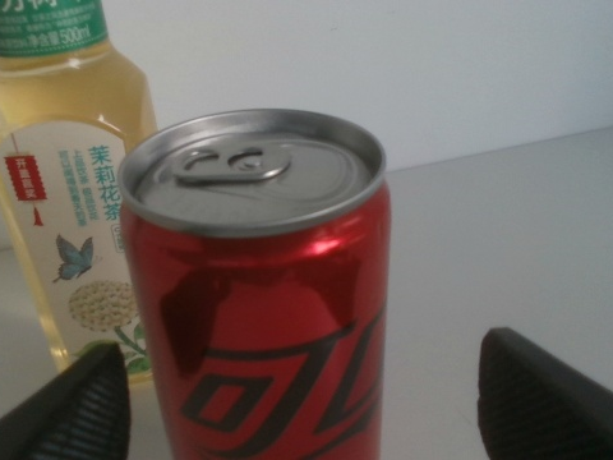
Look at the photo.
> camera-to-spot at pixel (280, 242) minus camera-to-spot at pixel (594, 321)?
-15.8 cm.
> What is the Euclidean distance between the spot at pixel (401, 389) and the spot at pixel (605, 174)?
26.5 cm.
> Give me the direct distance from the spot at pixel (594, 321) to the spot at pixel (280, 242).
22.1 cm.
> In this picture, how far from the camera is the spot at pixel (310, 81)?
37.1 cm.
